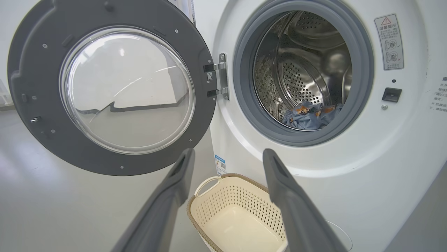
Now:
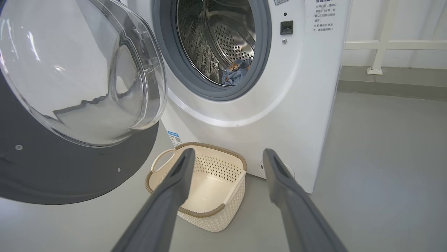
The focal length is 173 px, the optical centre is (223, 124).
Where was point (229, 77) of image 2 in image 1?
[295, 119]
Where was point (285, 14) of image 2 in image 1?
[393, 80]
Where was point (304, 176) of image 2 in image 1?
[366, 249]
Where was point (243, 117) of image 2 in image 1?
[305, 167]
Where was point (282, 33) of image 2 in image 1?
[384, 98]
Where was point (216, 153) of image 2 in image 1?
[263, 194]
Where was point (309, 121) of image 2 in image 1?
[393, 198]
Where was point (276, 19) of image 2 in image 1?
[379, 83]
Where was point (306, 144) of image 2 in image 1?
[380, 220]
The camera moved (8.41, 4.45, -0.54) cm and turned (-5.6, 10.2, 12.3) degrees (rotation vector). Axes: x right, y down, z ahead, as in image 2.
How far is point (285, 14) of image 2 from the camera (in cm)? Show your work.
Same point in image 1: (393, 80)
Lens distortion: too large to triangulate
Depth: about 28.7 cm
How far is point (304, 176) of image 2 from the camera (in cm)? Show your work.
Same point in image 1: (366, 249)
Lens distortion: too large to triangulate
Depth: about 45.5 cm
